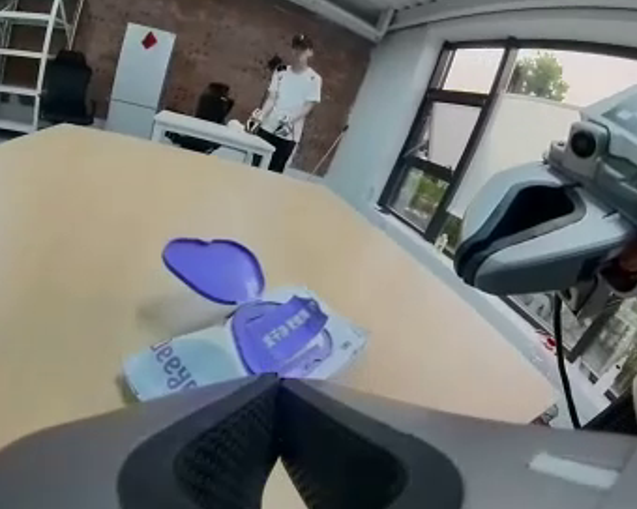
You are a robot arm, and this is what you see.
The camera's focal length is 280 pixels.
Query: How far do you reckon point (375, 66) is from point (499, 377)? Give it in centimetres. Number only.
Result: 443.7
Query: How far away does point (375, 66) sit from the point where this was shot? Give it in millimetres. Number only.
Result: 3675
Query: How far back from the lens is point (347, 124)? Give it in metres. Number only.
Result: 4.190
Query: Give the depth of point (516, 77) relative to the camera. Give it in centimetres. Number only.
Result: 227.6
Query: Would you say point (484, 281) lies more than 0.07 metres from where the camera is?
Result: yes
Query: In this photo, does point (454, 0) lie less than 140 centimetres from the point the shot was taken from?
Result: no
